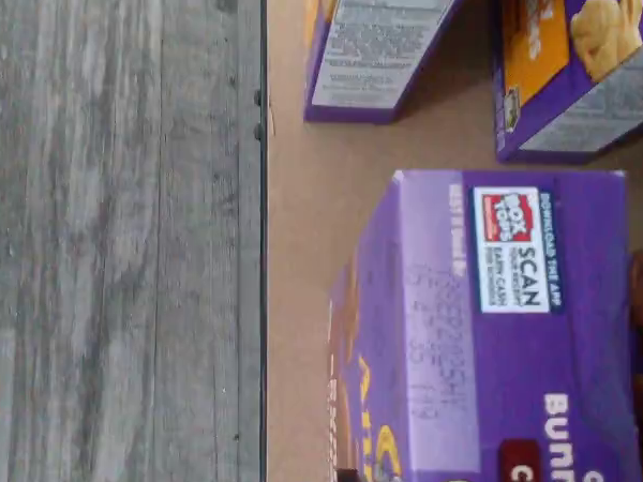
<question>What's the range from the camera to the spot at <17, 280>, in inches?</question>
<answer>14.7 inches</answer>
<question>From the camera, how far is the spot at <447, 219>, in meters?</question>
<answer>0.131 meters</answer>
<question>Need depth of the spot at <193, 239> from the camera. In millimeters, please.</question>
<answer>391 millimeters</answer>
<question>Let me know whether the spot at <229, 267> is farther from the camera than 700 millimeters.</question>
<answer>no</answer>
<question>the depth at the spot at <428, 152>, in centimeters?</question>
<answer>34.4 centimeters</answer>
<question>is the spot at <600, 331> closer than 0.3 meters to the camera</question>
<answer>yes</answer>
